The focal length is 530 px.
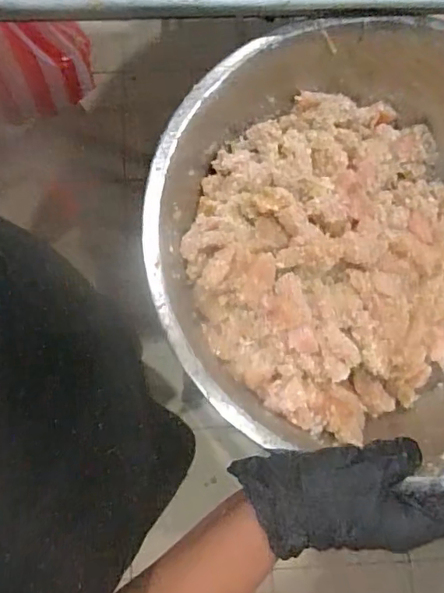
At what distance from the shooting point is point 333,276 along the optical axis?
1.433 ft

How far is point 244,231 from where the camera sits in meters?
0.420

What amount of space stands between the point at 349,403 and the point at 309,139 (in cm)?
21.6

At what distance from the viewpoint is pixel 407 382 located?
1.480 feet

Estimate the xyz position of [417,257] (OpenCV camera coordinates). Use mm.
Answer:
(159, -33, 448)

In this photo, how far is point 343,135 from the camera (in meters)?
0.444

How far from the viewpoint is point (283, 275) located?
16.25 inches

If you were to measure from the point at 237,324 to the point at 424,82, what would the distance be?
0.267 metres

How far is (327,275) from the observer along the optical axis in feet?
1.431

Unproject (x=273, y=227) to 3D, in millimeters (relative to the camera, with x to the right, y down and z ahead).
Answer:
(39, -55, 421)

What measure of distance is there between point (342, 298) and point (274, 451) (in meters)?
0.138

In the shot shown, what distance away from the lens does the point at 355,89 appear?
0.487 metres

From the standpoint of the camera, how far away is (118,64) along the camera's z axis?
134.4cm

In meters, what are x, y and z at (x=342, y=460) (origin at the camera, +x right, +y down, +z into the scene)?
(0.073, 0.100, 0.334)

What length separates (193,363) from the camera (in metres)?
0.359
